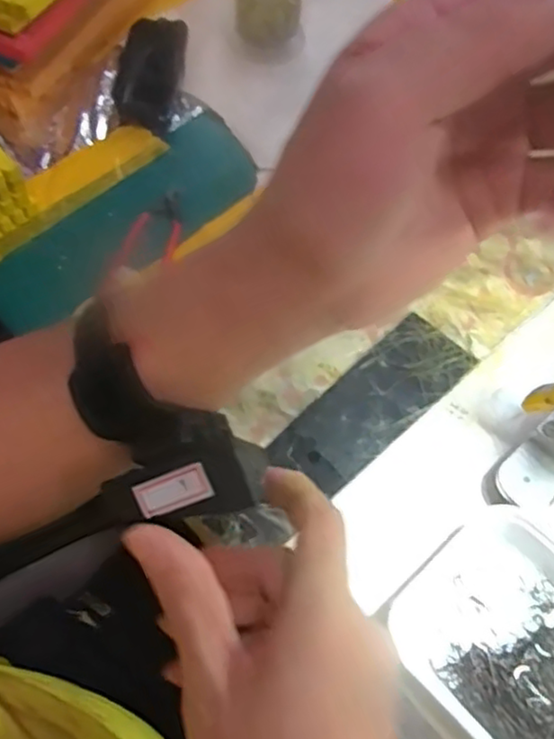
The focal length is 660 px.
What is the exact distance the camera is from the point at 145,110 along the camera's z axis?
537 millimetres

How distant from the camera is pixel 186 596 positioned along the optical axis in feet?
0.81

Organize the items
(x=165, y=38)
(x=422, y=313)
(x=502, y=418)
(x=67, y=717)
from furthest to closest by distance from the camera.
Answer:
1. (x=165, y=38)
2. (x=422, y=313)
3. (x=502, y=418)
4. (x=67, y=717)

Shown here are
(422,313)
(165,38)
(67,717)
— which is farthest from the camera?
(165,38)

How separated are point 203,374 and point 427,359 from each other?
209 mm

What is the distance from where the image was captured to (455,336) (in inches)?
17.45

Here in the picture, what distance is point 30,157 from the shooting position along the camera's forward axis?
1.765 feet

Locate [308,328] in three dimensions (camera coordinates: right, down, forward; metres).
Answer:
(0.011, -0.016, 0.251)

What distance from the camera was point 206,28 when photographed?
61.3 centimetres

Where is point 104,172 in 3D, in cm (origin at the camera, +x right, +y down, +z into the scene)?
(-14.1, -16.0, 52.5)

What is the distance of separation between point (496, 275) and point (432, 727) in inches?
11.46

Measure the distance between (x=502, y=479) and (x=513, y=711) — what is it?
0.12 metres

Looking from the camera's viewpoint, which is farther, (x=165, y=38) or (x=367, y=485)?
(x=165, y=38)

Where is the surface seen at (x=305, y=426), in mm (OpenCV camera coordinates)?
(16, 35, 412)

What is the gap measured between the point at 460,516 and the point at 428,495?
0.02m

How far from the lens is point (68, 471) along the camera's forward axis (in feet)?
1.00

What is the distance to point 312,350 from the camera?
1.453 feet

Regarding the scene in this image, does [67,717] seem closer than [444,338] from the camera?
Yes

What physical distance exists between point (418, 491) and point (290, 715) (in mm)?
190

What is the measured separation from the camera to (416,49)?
18.9cm

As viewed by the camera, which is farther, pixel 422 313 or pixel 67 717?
pixel 422 313

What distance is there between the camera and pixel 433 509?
38.9cm

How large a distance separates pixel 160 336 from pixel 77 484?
0.10 m
